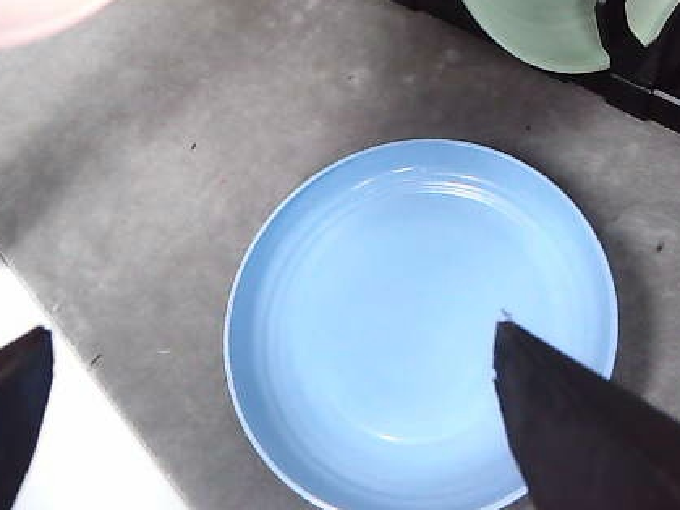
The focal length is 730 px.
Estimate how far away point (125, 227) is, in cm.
51.0
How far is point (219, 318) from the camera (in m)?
0.440
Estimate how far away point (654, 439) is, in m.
0.083
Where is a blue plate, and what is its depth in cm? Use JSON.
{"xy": [381, 276], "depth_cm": 39.9}
